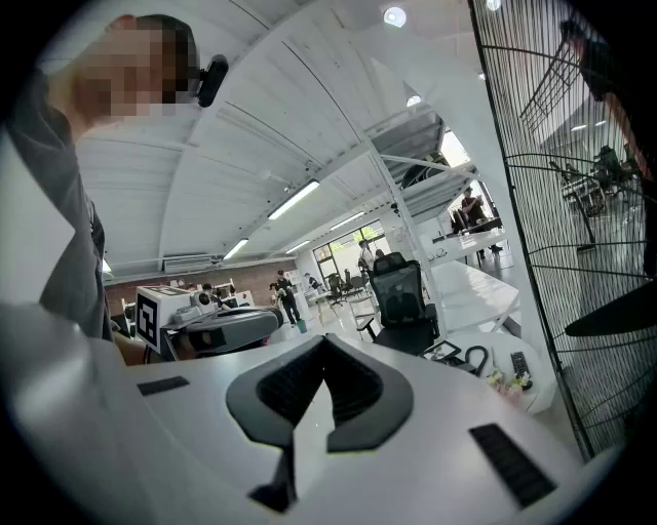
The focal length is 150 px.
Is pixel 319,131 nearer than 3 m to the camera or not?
yes
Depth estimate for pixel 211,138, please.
1.20 m
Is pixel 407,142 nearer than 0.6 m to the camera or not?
no
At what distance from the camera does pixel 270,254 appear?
5.03 m
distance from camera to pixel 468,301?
0.87 m
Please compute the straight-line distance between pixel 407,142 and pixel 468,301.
1.23 m
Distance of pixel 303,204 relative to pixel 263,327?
3.66 m
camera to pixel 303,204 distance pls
3.49 m
